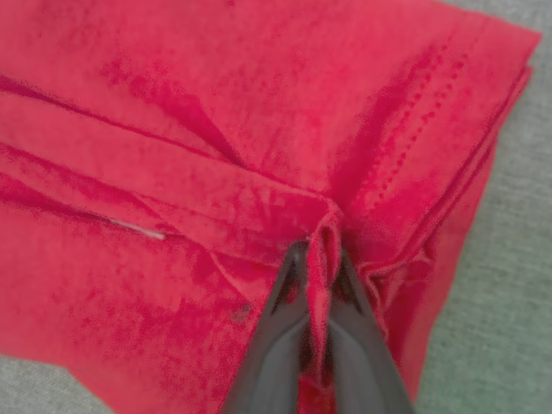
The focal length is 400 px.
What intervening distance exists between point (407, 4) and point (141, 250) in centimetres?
9.6

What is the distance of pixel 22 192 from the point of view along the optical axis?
0.409ft

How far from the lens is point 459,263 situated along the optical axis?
94 millimetres

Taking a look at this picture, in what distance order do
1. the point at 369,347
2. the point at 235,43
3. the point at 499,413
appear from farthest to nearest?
the point at 235,43
the point at 499,413
the point at 369,347

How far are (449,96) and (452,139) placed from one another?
0.010 m

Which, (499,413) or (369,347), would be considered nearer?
(369,347)

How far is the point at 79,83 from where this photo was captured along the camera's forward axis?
0.388 feet

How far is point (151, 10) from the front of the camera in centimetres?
11.4

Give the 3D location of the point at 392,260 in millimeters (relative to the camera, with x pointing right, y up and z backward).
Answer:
(28, -13, -94)

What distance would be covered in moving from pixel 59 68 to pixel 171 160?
0.045 m

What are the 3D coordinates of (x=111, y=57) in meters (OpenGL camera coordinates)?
(-0.046, 0.042, -0.117)

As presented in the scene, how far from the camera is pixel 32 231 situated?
122mm

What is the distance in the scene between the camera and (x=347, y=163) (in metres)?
0.098

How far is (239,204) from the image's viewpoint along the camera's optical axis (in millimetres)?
102

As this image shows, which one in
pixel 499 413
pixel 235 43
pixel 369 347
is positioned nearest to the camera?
pixel 369 347

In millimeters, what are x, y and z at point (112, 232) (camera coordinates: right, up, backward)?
(-46, -7, -116)

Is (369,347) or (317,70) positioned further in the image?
(317,70)

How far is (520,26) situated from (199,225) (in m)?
0.098

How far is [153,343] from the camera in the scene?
10.9 cm

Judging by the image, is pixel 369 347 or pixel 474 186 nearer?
pixel 369 347

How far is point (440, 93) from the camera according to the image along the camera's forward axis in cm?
9.4

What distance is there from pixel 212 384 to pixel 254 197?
51 mm
